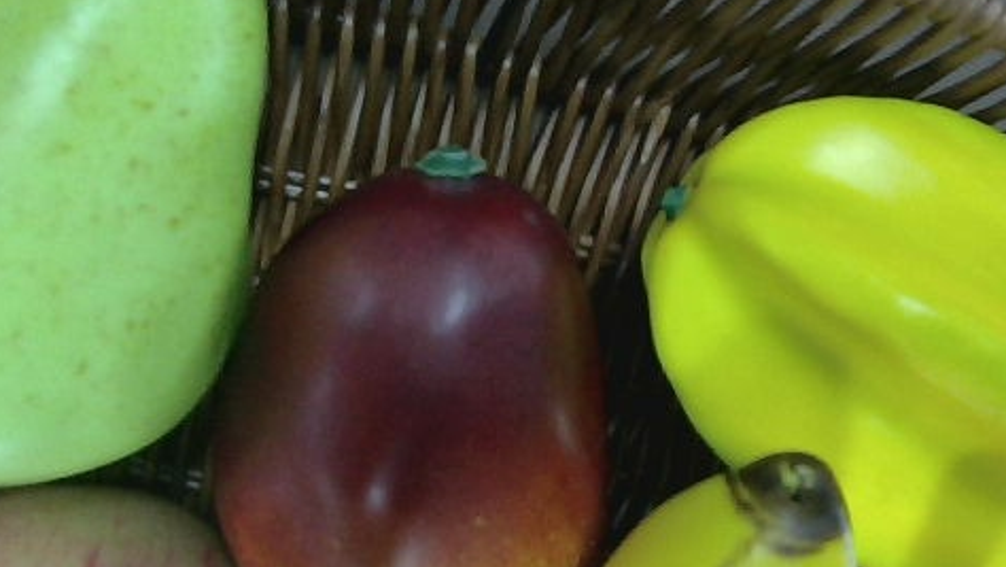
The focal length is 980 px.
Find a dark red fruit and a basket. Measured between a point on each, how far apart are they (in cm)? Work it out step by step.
Dark red fruit: at (414, 415), depth ≈ 14.0 cm
Basket: at (489, 11), depth ≈ 17.0 cm
Offset in the image plane ≈ 6.5 cm
Depth offset = 17.0 − 14.0 = 3.0 cm
Straight-line distance = √(offset in the image plane² + depth offset²) = √(6.5² + 3.0²) = 7.2 cm
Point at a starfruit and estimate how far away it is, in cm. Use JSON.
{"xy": [913, 351], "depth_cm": 13.9}
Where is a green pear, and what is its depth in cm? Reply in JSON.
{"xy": [43, 181], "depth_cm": 12.0}
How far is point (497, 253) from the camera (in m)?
0.14
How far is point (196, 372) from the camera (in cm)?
14.0
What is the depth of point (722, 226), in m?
0.15
